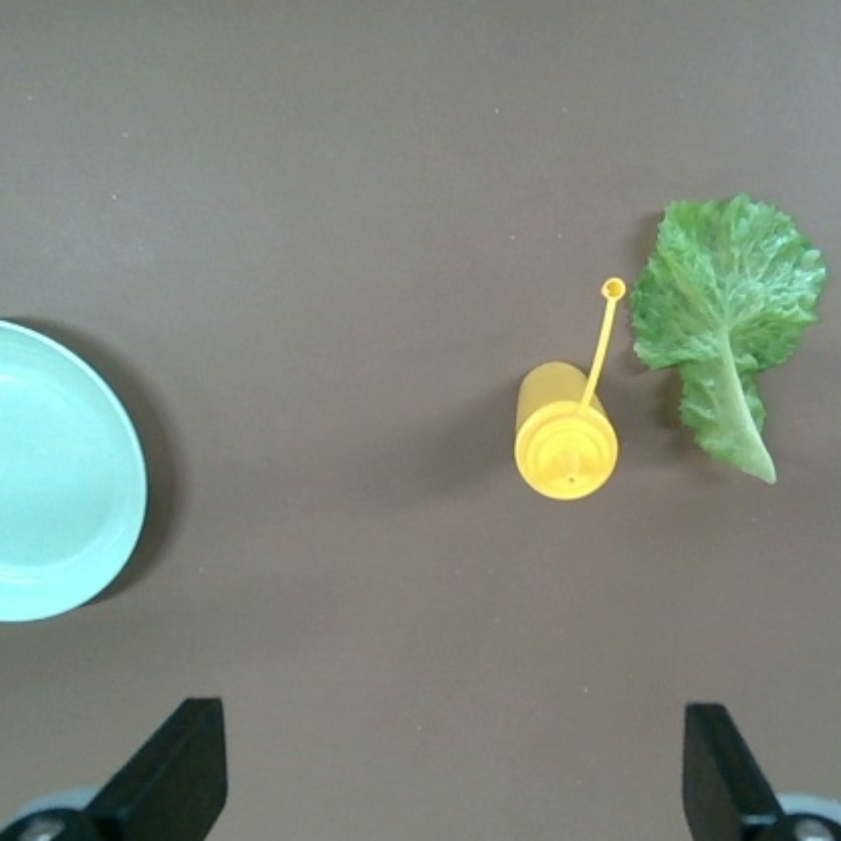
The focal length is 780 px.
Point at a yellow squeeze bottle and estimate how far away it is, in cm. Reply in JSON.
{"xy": [563, 452], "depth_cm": 34.9}
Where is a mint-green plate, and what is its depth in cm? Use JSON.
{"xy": [5, 462], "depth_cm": 50.5}
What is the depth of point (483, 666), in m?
0.539
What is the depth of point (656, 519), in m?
0.514
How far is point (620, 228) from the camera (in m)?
0.473
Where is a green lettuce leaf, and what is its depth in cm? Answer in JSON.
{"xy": [725, 293], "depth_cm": 46.4}
